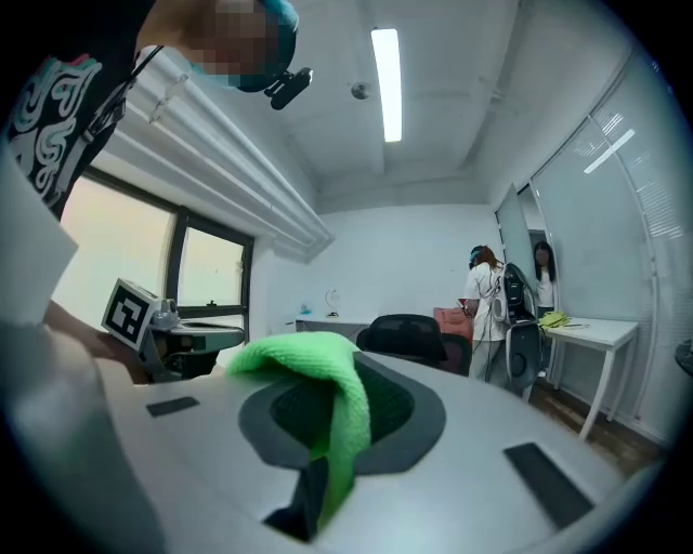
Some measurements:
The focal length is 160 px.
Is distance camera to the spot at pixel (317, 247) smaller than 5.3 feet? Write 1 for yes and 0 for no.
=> 0
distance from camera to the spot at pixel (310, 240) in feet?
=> Roughly 8.9 feet
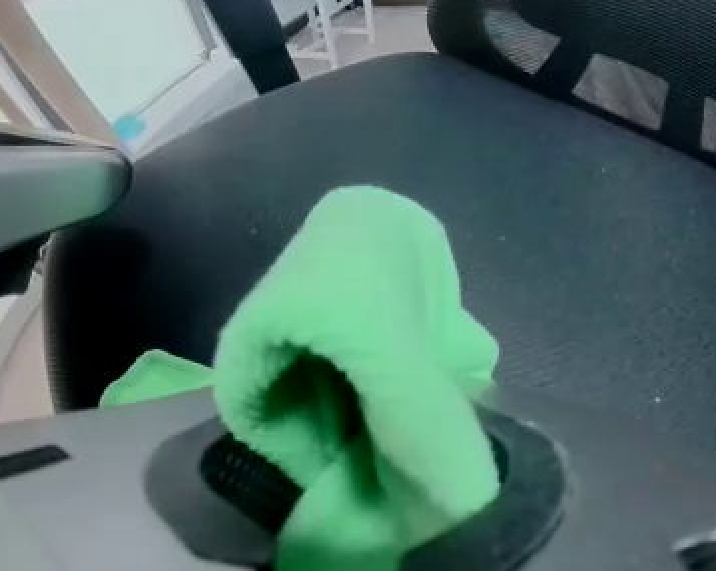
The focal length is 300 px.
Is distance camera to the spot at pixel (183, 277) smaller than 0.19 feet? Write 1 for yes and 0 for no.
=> 0
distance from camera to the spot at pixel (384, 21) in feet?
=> Roughly 4.4 feet
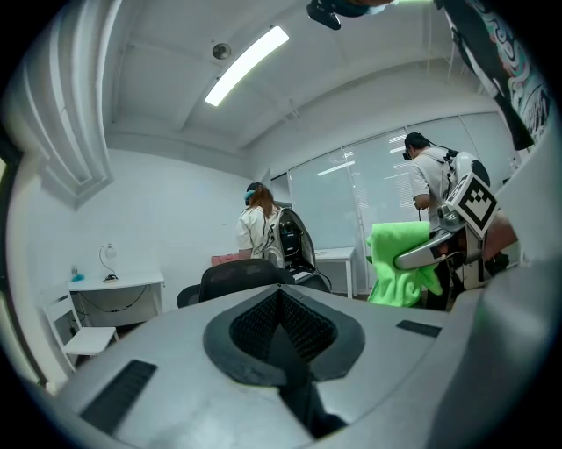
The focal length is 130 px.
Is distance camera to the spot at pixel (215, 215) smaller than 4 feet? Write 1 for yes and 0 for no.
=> 0
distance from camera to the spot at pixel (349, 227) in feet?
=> Roughly 6.2 feet
